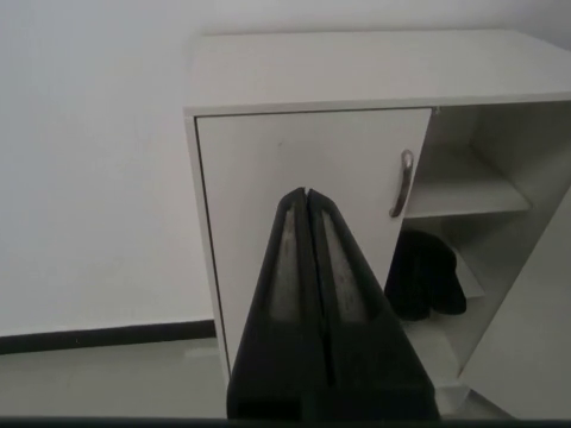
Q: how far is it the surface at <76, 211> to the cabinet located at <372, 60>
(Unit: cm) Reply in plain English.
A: Somewhere around 57.8 centimeters.
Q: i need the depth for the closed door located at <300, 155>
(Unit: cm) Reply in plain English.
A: The depth is 39.1 centimeters.
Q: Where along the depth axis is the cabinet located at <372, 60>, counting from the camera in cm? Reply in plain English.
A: 45.9 centimeters or so.
